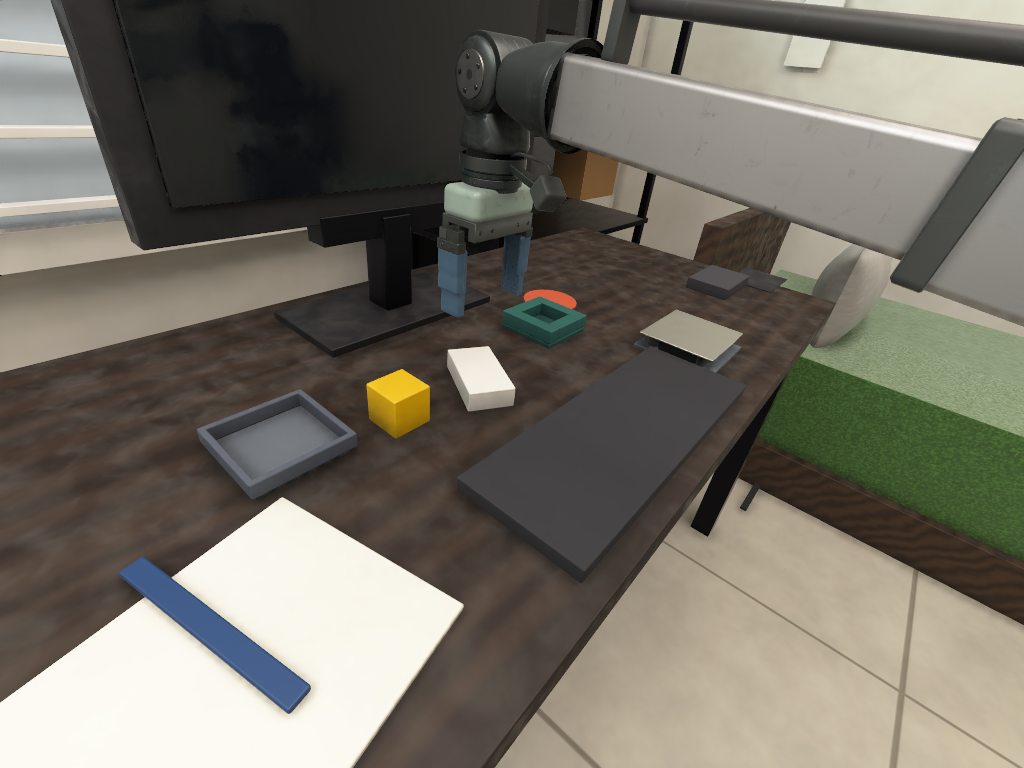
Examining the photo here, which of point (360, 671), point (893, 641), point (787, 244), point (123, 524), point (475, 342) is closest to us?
point (360, 671)

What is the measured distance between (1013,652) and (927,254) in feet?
5.272

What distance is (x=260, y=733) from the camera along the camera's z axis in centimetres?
28.2

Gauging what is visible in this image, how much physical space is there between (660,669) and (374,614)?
971mm

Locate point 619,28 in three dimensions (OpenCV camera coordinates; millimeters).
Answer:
(78, -258, 344)

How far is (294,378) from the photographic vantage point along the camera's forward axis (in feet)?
1.982

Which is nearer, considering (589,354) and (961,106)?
(589,354)

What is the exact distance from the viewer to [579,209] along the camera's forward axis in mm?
1790

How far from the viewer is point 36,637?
0.320 meters

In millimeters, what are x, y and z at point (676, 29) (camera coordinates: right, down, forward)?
(804, -1733, 2319)

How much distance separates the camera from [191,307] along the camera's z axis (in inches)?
52.01

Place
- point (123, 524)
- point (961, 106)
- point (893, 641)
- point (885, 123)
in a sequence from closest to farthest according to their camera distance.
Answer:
point (885, 123) → point (123, 524) → point (893, 641) → point (961, 106)

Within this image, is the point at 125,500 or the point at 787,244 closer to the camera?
the point at 125,500

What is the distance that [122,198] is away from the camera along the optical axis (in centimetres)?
47.0

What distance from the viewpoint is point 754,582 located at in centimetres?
129.6

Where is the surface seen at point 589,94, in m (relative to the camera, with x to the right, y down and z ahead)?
(0.058, -0.218, 0.356)

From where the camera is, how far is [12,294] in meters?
1.037

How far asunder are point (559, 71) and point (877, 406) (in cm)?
140.9

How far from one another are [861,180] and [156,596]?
0.521m

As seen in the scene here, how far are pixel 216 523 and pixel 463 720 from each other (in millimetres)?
266

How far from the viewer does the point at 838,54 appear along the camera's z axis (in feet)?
6.485

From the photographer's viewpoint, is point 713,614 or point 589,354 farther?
point 713,614

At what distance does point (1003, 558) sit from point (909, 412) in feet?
1.436
